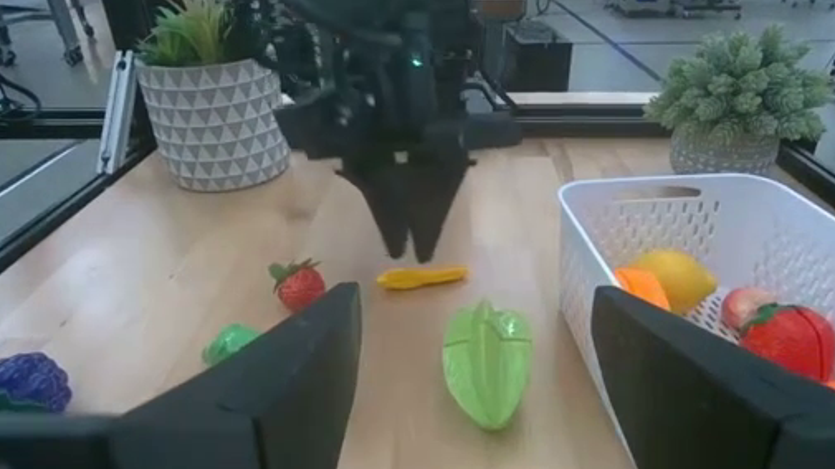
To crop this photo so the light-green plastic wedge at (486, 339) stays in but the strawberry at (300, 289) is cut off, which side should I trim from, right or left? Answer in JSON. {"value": "left"}
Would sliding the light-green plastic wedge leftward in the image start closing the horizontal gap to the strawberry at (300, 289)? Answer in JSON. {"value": "yes"}
